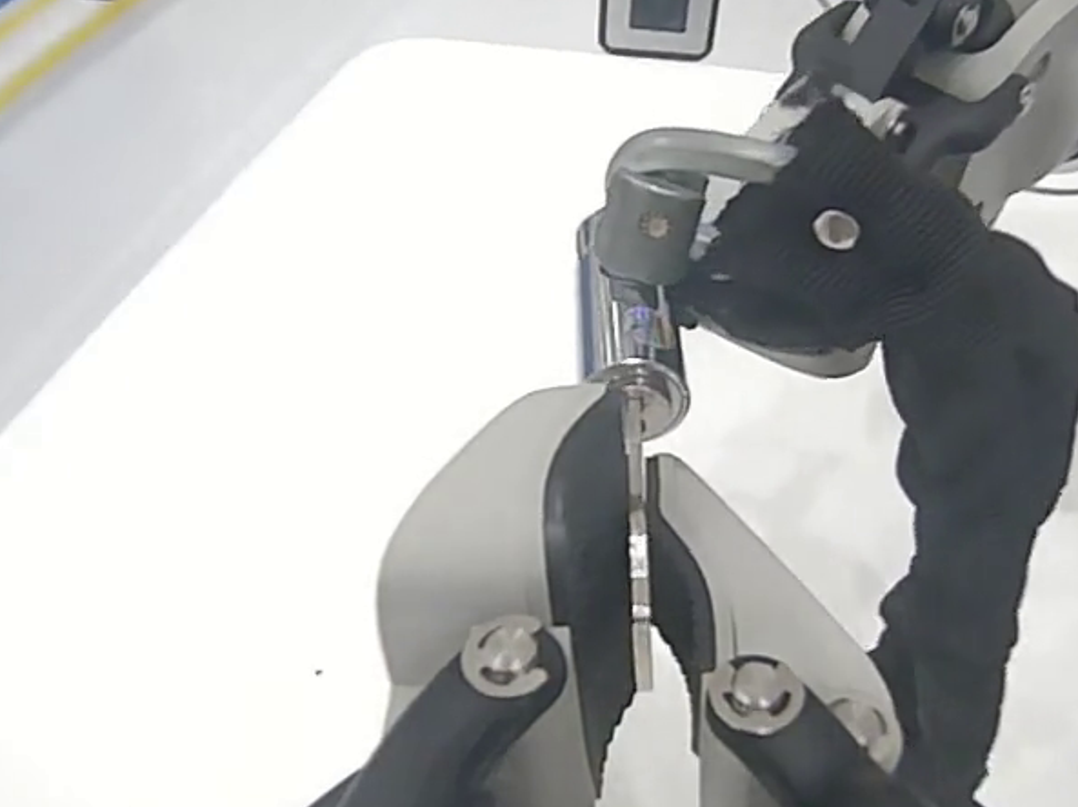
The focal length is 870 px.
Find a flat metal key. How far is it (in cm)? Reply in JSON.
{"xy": [638, 533], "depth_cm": 11.6}
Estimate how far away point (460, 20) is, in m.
2.307
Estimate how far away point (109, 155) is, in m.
2.139
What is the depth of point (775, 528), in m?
0.400
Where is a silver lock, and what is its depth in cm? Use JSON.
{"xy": [644, 260], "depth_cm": 15.0}
